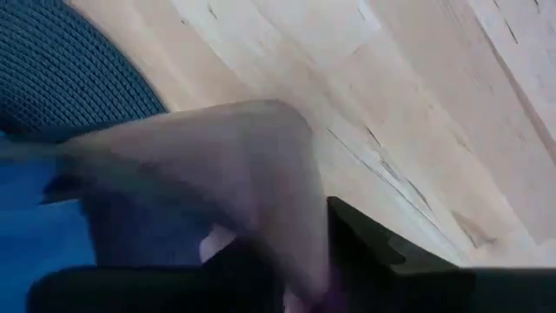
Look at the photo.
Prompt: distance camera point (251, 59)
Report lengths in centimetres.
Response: 18.0

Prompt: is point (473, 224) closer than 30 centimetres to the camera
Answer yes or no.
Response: Yes

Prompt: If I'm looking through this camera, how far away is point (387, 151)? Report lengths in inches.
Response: 7.6

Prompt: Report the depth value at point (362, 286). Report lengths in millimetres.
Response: 72

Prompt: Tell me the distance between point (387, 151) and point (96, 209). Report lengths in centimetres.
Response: 20.7

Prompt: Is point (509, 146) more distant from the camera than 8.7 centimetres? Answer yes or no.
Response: Yes

